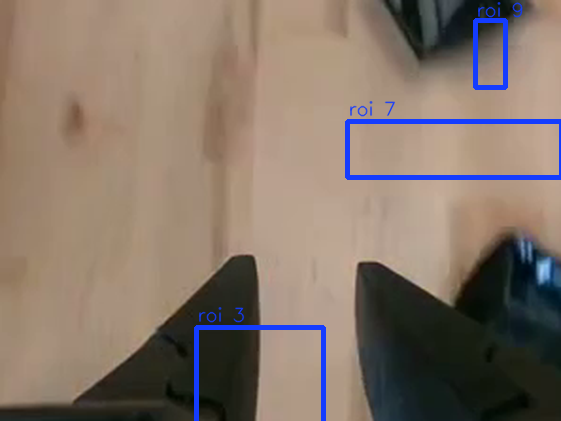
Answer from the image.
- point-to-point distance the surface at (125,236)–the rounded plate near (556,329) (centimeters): 18.1
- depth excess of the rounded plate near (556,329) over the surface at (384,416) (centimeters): 15.4
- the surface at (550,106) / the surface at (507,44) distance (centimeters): 3.6
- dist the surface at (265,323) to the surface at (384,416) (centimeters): 17.5
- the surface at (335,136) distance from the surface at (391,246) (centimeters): 5.5
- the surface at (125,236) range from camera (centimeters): 26.8
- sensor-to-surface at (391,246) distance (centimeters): 27.2
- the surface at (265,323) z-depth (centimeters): 26.4
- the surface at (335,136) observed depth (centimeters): 28.0
